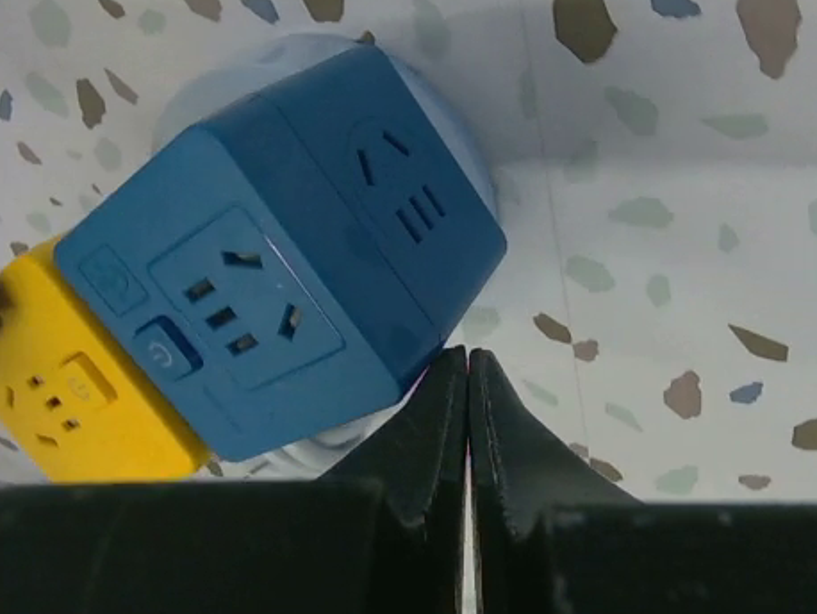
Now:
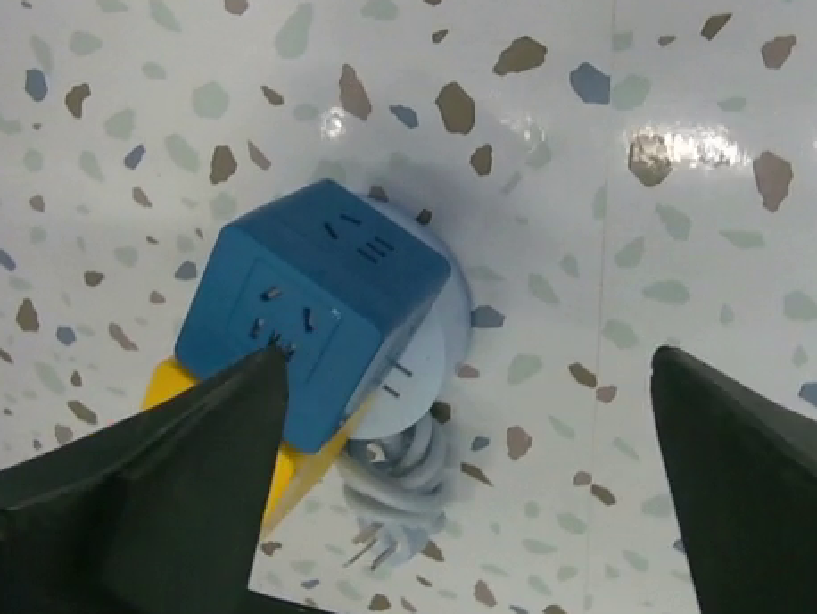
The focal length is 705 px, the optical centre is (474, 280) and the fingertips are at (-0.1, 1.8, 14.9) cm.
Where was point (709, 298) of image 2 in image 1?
[699, 217]
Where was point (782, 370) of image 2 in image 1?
[816, 310]
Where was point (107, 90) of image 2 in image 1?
out of view
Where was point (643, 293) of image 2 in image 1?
[608, 217]
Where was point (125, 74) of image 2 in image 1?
out of view
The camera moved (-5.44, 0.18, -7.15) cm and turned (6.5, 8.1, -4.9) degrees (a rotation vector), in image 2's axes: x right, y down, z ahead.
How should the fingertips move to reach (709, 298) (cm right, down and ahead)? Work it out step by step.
In image 1: (699, 217)
Lens distortion: small
With the camera's turn undone = (699, 217) rotated by (-6.5, -8.1, 4.9) degrees = (594, 313)
Shift in x = 594 - 709 = -115 px
Pixels from centre = 594 - 474 = 120 px
Depth = (focal length * move right - pixels from centre * move ahead) / shift = (705 * (-5.44) - 120 * (-7.15)) / (-115) = (-3835.2 - (-858)) / (-115) = -2977.2 / (-115) = 25.9 cm
Right of the camera = (x - centre x) * depth / focal length = (709 - 474) * 25.9 / 705 = 8.6 cm
Down from the camera = (y - centre y) * depth / focal length = (298 - 280) * 25.9 / 705 = 0.7 cm
From the fingertips = (right, down, depth) - fingertips = (8.6, 0.7, 25.9) - (-0.1, 1.8, 14.9) = (8.7, -1.1, 11.0) cm
Between the fingers? no
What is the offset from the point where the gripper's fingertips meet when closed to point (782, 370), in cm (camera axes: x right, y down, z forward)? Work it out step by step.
In image 1: (816, 310)
Lens distortion: small
With the camera's turn undone = (816, 310) rotated by (-6.5, -8.1, 4.9) degrees = (697, 411)
Shift in x = 697 - 782 = -85 px
Pixels from centre = 697 - 474 = 223 px
Depth = (focal length * move right - pixels from centre * move ahead) / shift = (705 * (-5.44) - 223 * (-7.15)) / (-85) = (-3835.2 - (-1594.45)) / (-85) = -2240.75 / (-85) = 26.4 cm
Right of the camera = (x - centre x) * depth / focal length = (782 - 474) * 26.4 / 705 = 11.5 cm
Down from the camera = (y - centre y) * depth / focal length = (370 - 280) * 26.4 / 705 = 3.4 cm
From the fingertips = (right, down, depth) - fingertips = (11.5, 3.4, 26.4) - (-0.1, 1.8, 14.9) = (11.6, 1.6, 11.5) cm
Between the fingers? no
